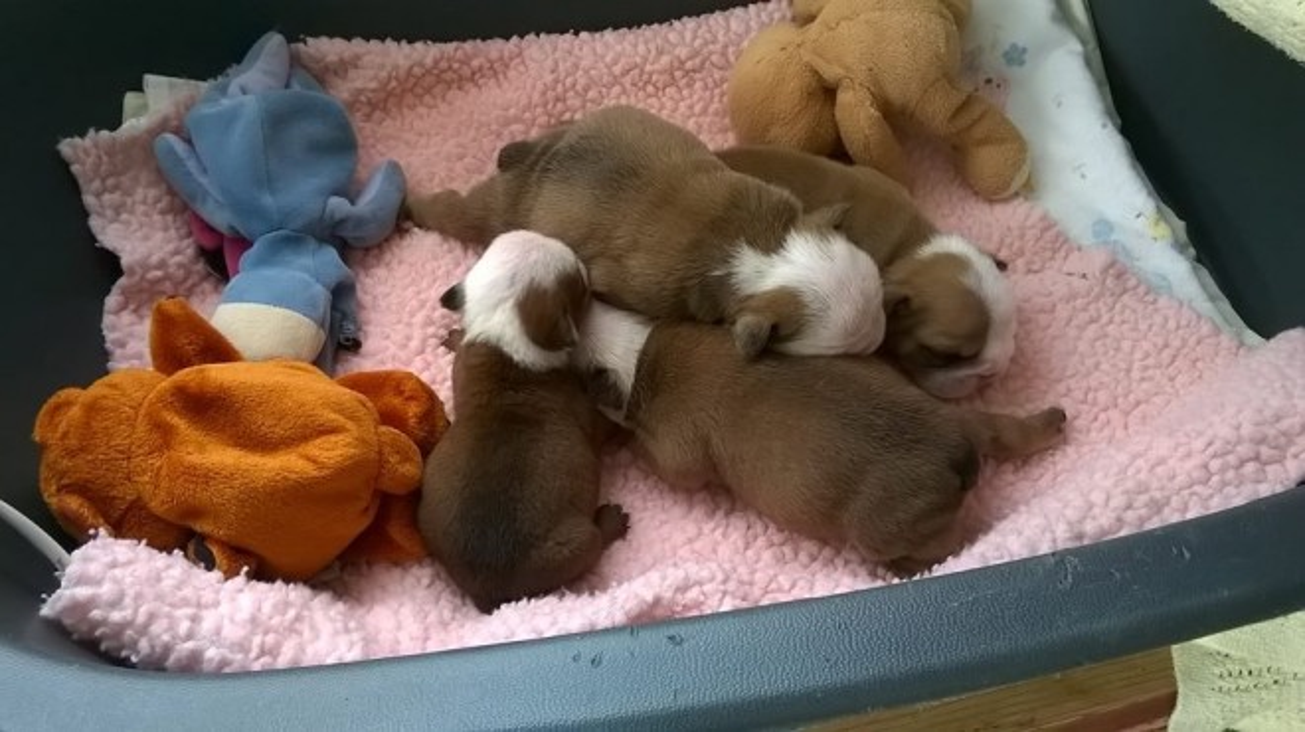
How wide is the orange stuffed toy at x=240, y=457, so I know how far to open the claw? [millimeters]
92
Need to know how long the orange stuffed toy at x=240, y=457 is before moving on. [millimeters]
166
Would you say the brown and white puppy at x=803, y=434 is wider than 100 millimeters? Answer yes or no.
no
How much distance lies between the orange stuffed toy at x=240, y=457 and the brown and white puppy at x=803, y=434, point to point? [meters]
0.240
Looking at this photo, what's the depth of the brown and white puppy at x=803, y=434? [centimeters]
82.5
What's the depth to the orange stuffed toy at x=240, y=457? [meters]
0.817
